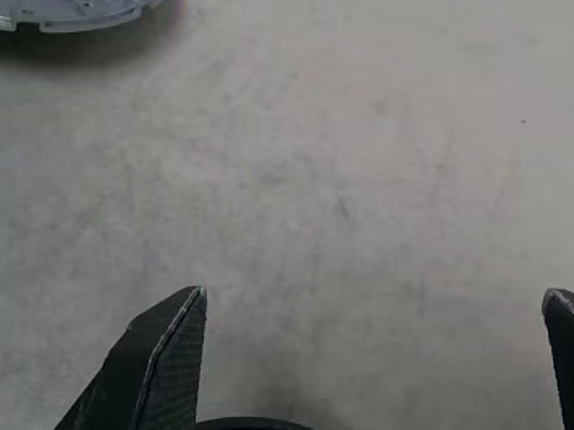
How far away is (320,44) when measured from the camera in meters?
0.196

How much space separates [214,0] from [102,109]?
0.058 metres

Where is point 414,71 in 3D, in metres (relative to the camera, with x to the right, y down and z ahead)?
(0.040, -0.044, 0.197)

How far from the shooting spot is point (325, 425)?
125 millimetres

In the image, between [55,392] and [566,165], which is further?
[566,165]

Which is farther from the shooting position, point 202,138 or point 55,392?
point 202,138

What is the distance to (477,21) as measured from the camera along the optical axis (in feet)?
0.722

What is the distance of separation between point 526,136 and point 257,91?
8.1cm

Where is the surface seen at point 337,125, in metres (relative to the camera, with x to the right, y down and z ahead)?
(0.014, -0.025, 0.176)

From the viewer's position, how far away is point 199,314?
103 millimetres

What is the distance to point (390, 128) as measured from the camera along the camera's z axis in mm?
180

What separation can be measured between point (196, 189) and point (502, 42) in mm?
125

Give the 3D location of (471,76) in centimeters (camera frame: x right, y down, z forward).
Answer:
(5.9, -4.4, 20.1)

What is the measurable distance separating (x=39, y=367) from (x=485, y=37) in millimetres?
172

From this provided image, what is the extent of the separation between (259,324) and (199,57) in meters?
0.084

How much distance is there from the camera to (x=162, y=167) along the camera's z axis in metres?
0.156

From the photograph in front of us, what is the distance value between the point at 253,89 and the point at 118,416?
121 millimetres

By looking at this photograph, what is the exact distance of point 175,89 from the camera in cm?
17.3

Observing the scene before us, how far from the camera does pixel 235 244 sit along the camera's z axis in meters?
0.147

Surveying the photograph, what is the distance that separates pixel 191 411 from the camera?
0.095 metres
